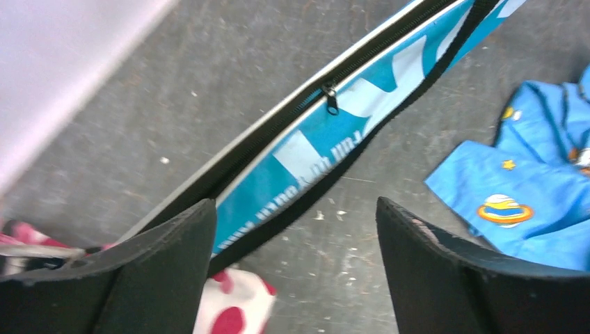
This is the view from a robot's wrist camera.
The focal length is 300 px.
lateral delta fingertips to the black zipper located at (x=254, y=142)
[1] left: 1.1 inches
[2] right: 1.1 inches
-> [1] left: 1.1 inches
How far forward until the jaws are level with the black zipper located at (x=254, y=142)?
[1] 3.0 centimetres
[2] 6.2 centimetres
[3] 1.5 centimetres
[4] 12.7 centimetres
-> [2] 6.2 centimetres
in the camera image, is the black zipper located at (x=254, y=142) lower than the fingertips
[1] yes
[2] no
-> [2] no
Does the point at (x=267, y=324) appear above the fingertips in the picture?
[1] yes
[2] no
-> [2] no
